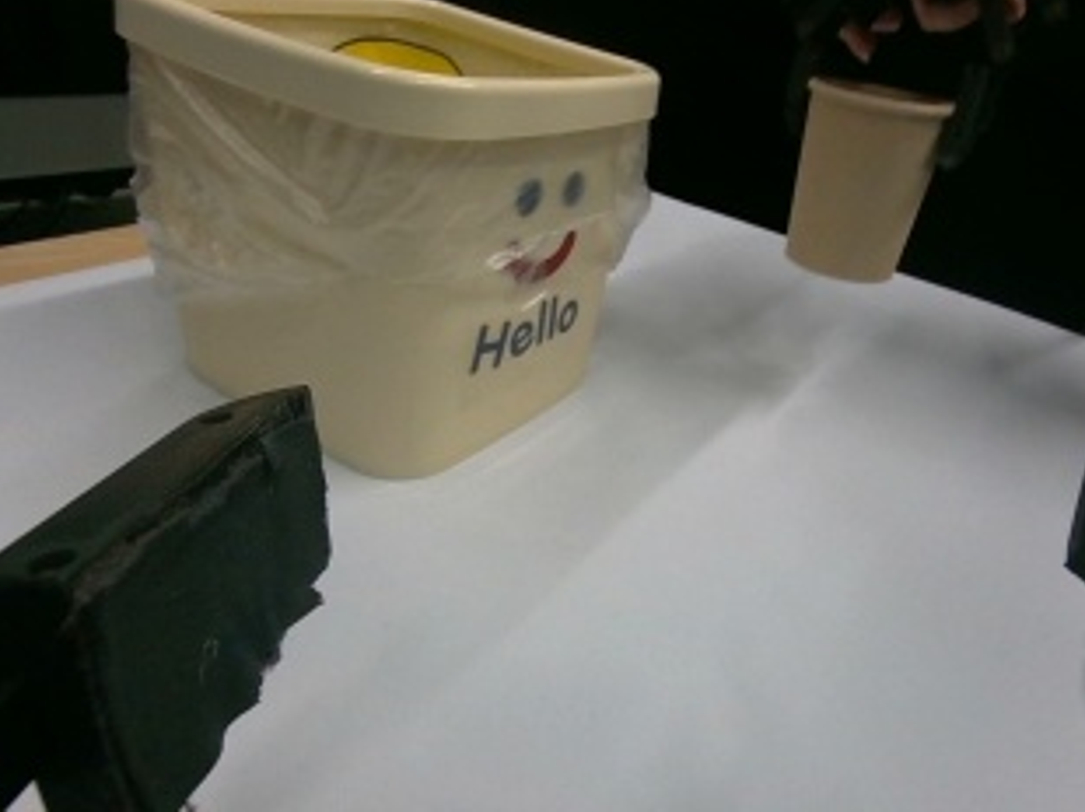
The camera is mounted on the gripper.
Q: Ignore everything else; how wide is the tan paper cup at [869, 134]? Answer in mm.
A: Roughly 55 mm.
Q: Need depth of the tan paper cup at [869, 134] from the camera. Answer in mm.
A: It's about 315 mm away.
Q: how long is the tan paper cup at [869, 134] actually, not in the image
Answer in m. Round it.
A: Around 0.08 m long.
